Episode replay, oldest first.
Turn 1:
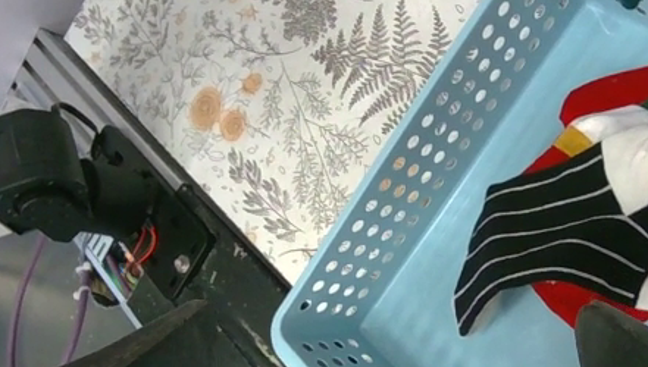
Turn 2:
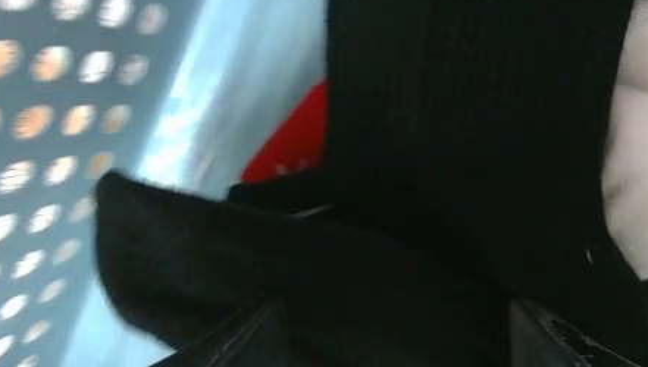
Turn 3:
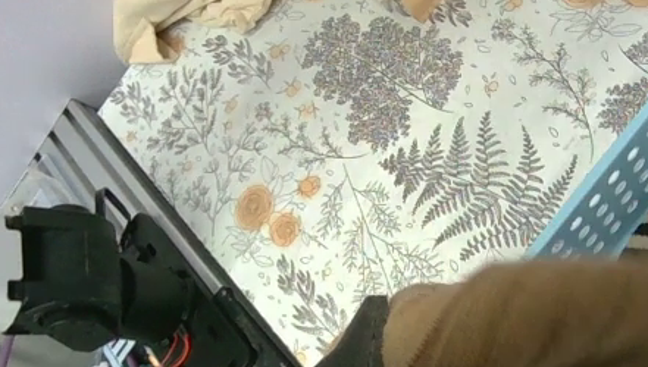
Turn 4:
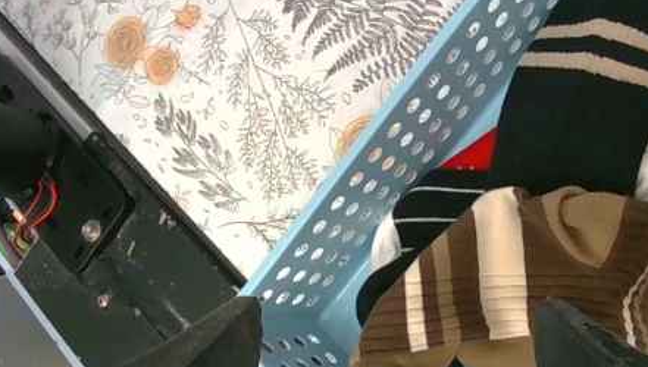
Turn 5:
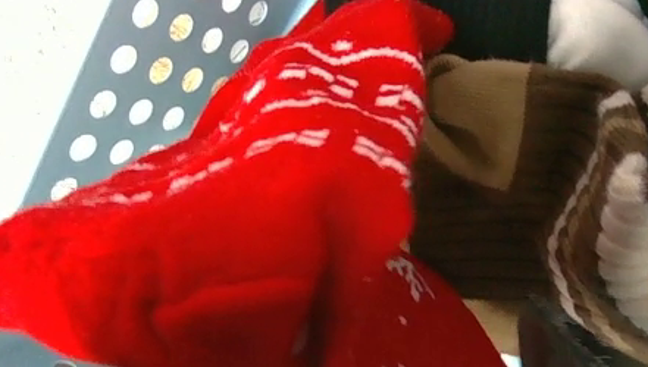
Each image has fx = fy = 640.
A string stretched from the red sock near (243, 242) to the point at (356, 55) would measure 47 millimetres.
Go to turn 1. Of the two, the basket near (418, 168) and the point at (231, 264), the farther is the point at (231, 264).
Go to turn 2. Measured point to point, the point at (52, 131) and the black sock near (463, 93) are 103 millimetres apart.
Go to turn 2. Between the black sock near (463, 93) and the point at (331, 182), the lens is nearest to the black sock near (463, 93).
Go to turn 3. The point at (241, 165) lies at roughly 557 millimetres from the camera.
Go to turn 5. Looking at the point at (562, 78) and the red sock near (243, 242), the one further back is the point at (562, 78).
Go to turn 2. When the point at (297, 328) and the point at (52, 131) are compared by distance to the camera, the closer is the point at (297, 328).
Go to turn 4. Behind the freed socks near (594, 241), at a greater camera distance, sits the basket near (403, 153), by 58 millimetres.
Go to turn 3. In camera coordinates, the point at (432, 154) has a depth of 451 millimetres.
